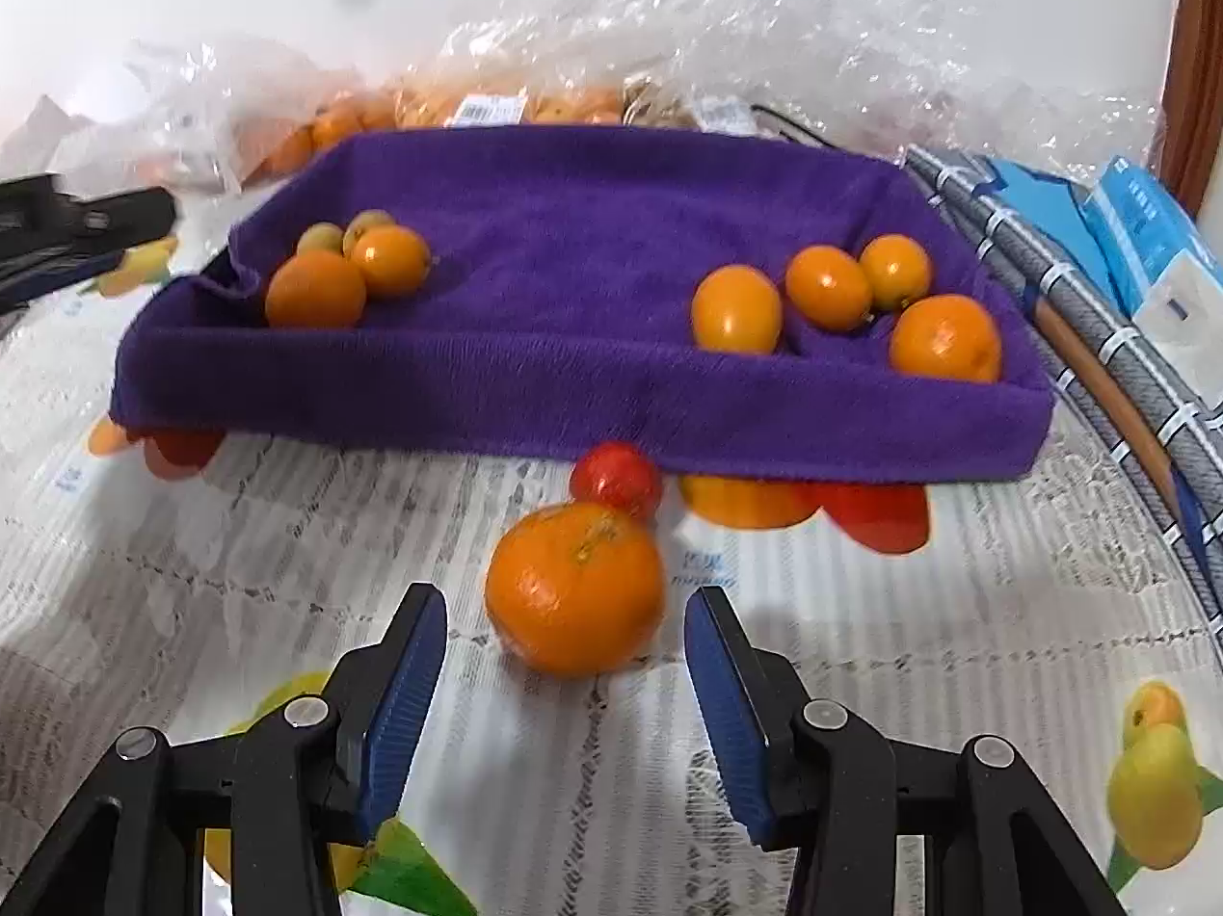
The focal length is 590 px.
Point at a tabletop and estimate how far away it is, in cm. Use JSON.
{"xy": [892, 709], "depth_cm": 12.2}
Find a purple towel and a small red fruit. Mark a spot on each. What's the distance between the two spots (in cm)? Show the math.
Purple towel: at (584, 227), depth ≈ 27.3 cm
Small red fruit: at (618, 475), depth ≈ 15.1 cm
Offset across the image ≈ 11.3 cm
Depth offset = 27.3 − 15.1 = 12.2 cm
Distance = √(offset across the image² + depth offset²) = √(11.3² + 12.2²) = 16.6 cm
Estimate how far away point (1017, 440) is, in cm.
15.2
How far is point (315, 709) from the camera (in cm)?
7.4
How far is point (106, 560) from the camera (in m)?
0.157
